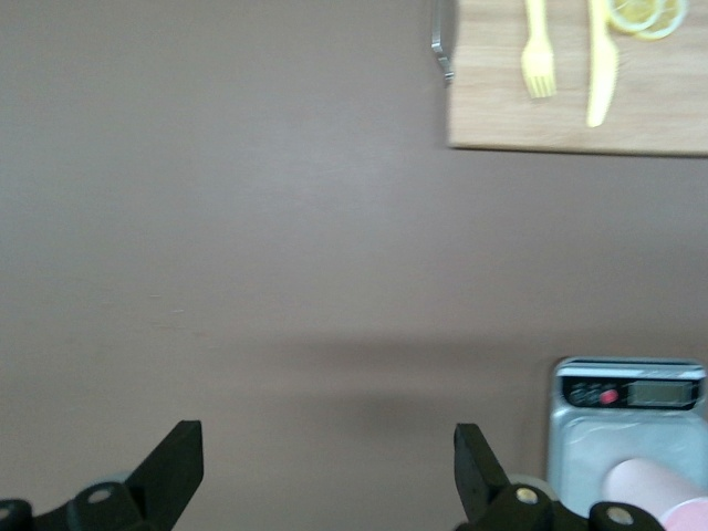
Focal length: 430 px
need the TCP aimed at the cutting board at (657, 115), camera frame up or down? Answer in a sentence.
Answer:
Camera frame says up.
Is the cutting board at (657, 115) to the gripper's left or to its right? Tell me briefly.
Answer:
Right, I think.
How far is the cutting board at (657, 115) from me, looking through this camera? Roughly is fine. Tell me briefly.
Answer:
Depth: 40 centimeters.
Are the gripper fingertips closer than 21 centimeters to the scale at (621, 409)? Answer yes or no.
Answer:
no
